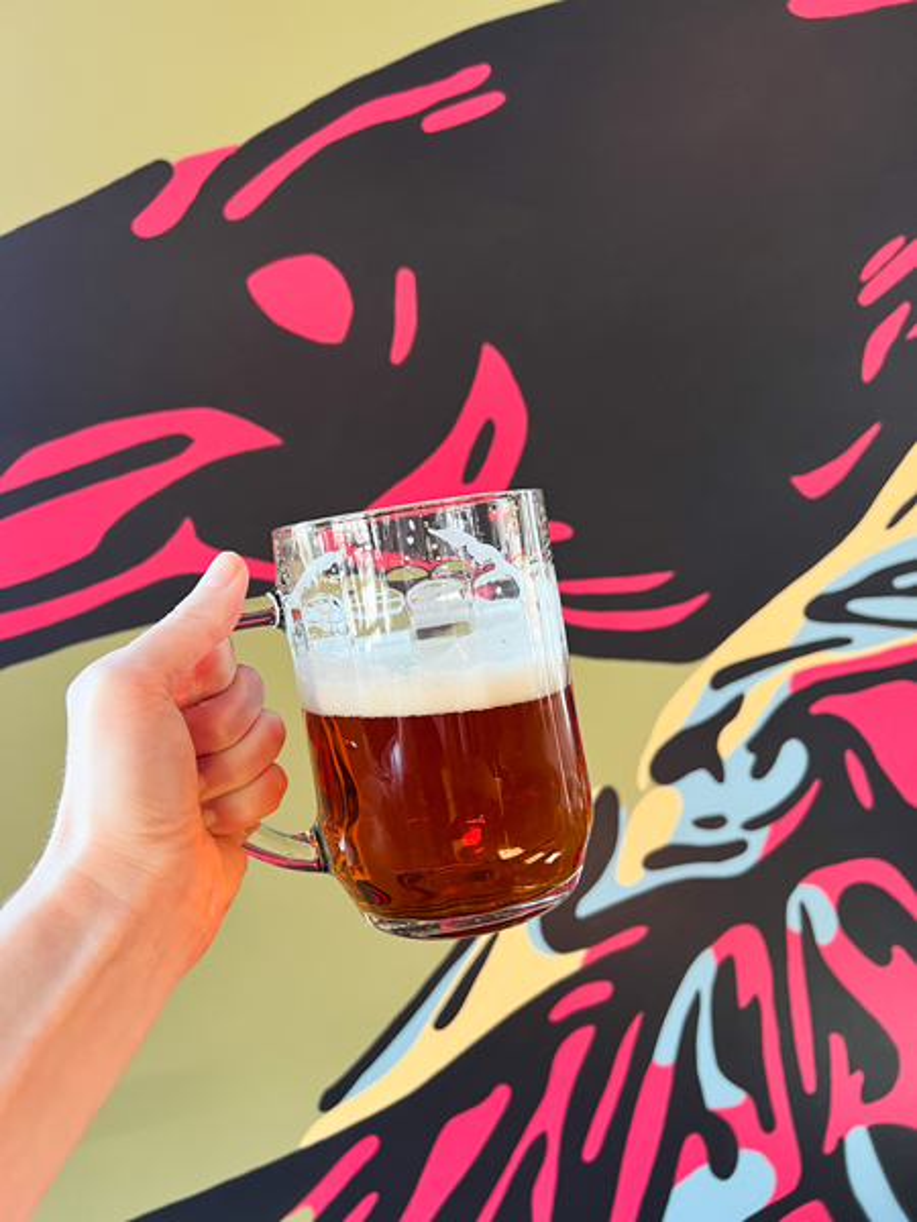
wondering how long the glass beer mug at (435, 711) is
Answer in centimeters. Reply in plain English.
That's around 14.0 cm.
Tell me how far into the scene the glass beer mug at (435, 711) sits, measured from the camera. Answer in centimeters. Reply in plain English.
Approximately 37.7 cm.
